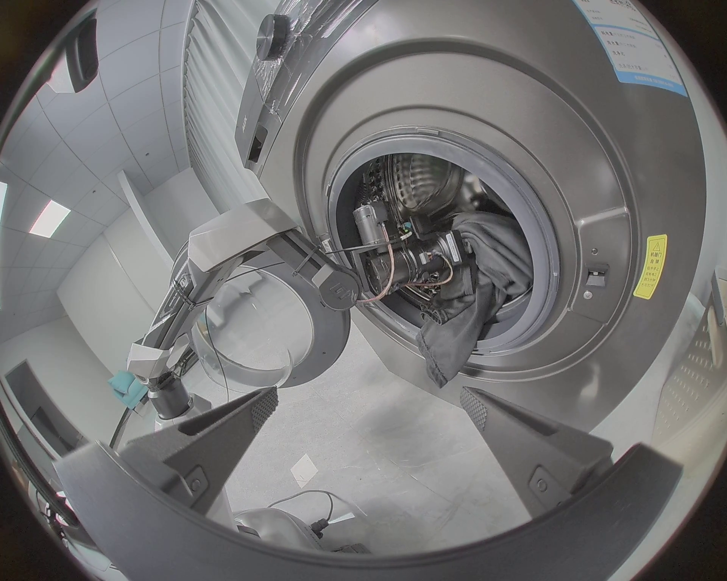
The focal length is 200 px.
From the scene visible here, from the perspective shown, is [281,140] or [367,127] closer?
[367,127]

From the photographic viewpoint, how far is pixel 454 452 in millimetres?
382

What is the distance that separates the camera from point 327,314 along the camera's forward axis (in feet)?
1.341

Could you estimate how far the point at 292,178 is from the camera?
0.928 ft

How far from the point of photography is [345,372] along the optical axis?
0.820 meters

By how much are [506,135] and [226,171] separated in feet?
7.617

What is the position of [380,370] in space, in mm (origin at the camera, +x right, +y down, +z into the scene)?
(63, 316, 743)

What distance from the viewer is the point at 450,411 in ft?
1.577

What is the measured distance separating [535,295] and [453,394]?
387mm

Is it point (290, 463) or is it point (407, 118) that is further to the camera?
point (290, 463)

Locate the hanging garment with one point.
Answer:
[468,303]

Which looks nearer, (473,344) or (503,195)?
(503,195)

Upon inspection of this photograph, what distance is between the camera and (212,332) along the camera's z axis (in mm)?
398

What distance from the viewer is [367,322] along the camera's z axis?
48.9cm

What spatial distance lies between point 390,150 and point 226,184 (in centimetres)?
241.8

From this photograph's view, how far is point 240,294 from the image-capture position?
373 mm

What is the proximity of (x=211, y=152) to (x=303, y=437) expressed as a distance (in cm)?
256.6

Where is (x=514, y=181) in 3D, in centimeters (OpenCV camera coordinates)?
(10.8, -7.8, 10.9)
